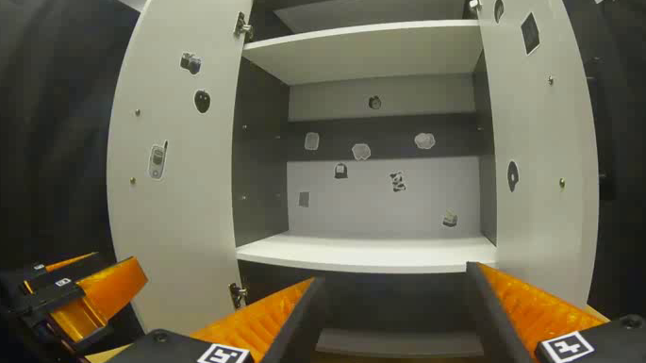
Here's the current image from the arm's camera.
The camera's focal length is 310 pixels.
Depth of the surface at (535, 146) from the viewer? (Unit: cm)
Around 27.6 cm
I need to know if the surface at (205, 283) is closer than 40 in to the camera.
Yep
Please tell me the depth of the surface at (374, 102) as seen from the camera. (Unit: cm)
Around 86.6 cm
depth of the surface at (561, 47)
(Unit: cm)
Around 17.4 cm
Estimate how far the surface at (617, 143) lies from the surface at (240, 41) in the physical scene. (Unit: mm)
Around 1207 mm
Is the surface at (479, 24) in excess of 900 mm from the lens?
Nope
